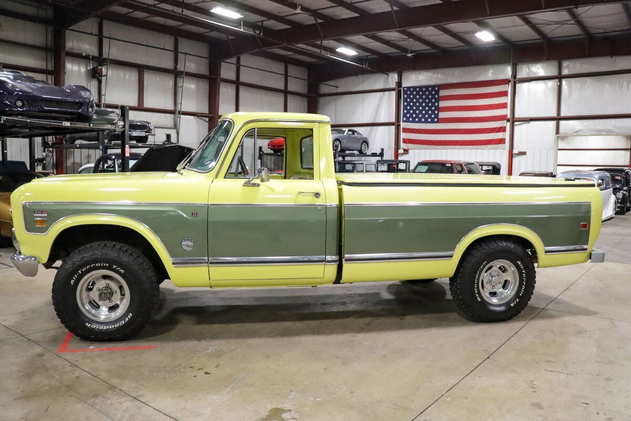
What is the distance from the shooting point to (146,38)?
789 inches

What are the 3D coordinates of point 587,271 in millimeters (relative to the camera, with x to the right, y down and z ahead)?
(4378, 979, 7898)

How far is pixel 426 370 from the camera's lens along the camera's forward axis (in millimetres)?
3941

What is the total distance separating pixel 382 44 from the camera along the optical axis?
2336 centimetres

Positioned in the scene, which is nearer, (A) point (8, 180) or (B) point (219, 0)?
(A) point (8, 180)

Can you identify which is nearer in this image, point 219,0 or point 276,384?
point 276,384

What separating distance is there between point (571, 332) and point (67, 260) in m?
4.85

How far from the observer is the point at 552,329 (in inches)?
197

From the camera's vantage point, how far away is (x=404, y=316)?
5336 millimetres

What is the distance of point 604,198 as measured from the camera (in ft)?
43.7

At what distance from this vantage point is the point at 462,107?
23.7 metres

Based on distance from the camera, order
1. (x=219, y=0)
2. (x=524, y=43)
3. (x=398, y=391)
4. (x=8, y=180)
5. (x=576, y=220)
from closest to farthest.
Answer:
(x=398, y=391) < (x=576, y=220) < (x=8, y=180) < (x=219, y=0) < (x=524, y=43)

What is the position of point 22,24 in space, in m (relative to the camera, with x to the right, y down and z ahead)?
(-9.67, -6.13, 16.17)

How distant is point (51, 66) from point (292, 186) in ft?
52.5

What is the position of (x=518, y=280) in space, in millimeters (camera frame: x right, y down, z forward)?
(2103, 721, 5070)

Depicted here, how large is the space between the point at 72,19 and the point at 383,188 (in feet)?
52.2

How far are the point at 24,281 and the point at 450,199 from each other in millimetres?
5693

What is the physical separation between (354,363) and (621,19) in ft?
65.2

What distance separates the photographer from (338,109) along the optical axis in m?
27.7

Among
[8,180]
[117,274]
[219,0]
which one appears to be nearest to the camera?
[117,274]

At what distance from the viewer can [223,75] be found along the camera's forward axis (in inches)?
922

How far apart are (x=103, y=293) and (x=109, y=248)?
43cm

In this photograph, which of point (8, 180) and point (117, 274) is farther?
point (8, 180)
